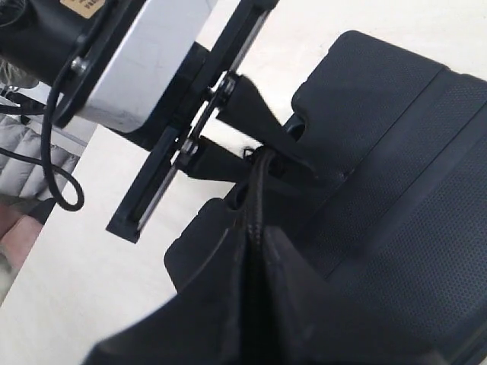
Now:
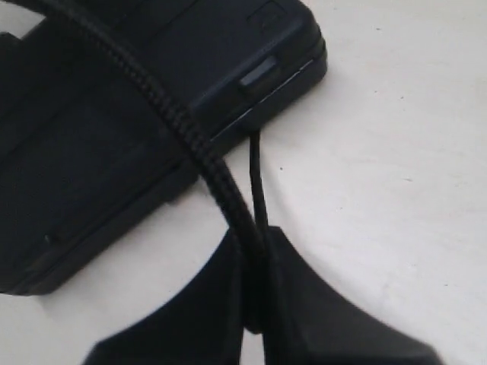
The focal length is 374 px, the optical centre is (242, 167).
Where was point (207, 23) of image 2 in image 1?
[476, 176]
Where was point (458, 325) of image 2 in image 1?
out of view
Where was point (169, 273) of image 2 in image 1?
out of view
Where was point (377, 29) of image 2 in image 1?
out of view
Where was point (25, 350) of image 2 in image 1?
out of view
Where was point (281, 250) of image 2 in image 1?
on the gripper
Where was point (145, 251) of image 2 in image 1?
out of view
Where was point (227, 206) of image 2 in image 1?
moved
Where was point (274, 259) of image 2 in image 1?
on the gripper
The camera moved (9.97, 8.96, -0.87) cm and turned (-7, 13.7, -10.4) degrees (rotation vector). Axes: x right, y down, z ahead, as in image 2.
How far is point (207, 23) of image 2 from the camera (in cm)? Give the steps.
Match in image 1: (476, 176)
Lens distortion: small
Corrected for the turn = (476, 176) rotated by (7, -13.7, 10.4) degrees = (365, 162)
Disparity in x = 365 - 207 = 158 px
Pixels from centre = 365 - 242 = 123 px
Depth = (focal length × move right - pixels from centre × move ahead) / disparity = (374 × 9.97 - 123 × (-0.87)) / 158 = (3728.78 - (-107.01)) / 158 = 3835.79 / 158 = 24.3 cm
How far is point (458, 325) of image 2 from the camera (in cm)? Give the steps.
Match in image 1: out of view, so can't triangulate
Depth by eye ≈ 18.7 cm
